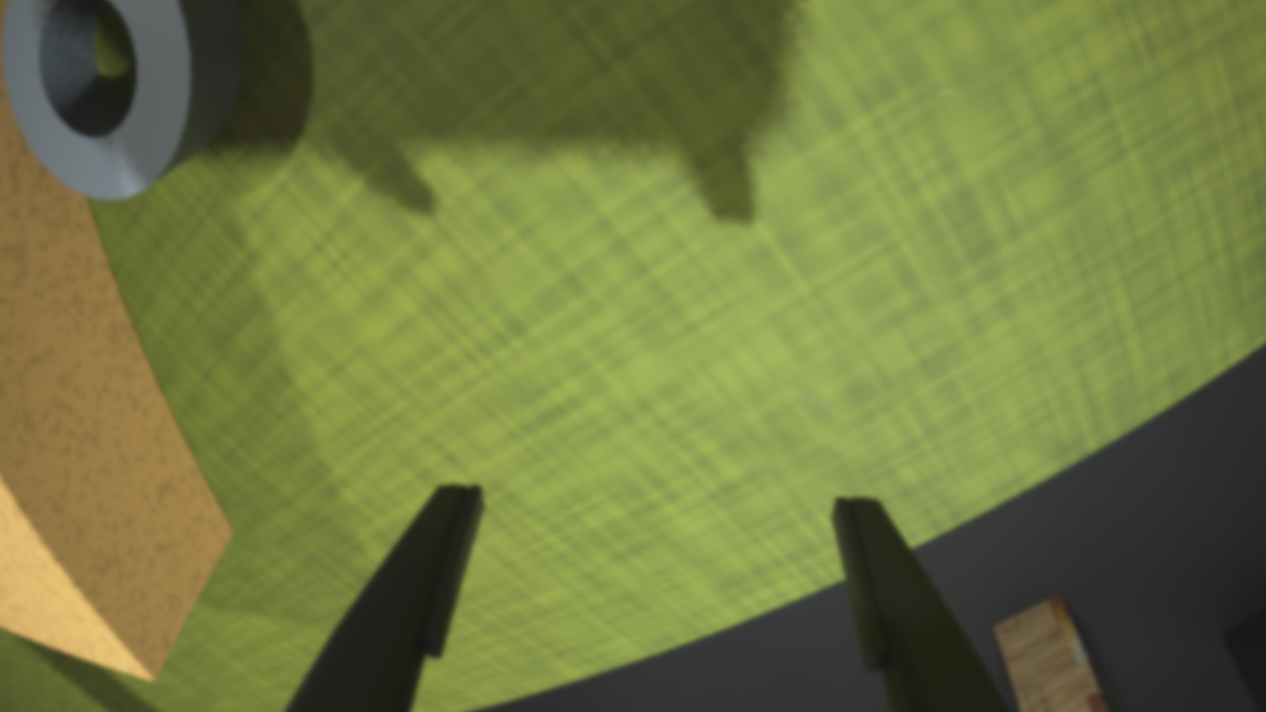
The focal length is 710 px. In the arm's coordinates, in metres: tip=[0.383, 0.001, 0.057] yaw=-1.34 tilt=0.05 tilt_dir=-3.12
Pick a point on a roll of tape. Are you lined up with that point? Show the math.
Roll of tape: pixel (170, 37)
Where the gripper would land: (666, 323)
Gap right in the image ≈ -0.095 m
Gap up in the image ≈ 0.069 m
Image right, in the arm's axes = (cos(yaw), sin(yaw)) = (cos(-1.34), sin(-1.34)) = (0.229, -0.973)
Image up, in the arm's axes = (-sin(yaw), cos(yaw)) = (0.973, 0.229)
Move = gap right · image right + gap up · image up = -0.095 · (0.229, -0.973) + 0.069 · (0.973, 0.229) = (0.045, 0.108) m
Goal = tip + move = (0.383, 0.001) + (0.045, 0.108) = (0.428, 0.109) m
Length of the move = √(0.045² + 0.108²) = 0.117 m
Lined up (within 0.02 m)? 0.117 ≥ 0.02, so no
